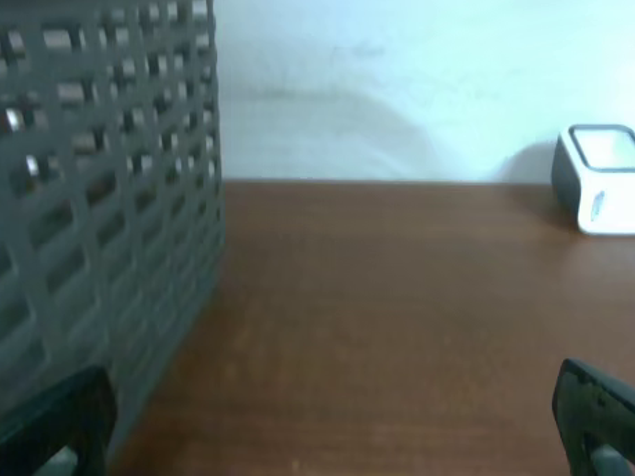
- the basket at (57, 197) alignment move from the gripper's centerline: Left 4.6 inches, then up 0.0 inches
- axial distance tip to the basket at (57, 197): 4.0 inches
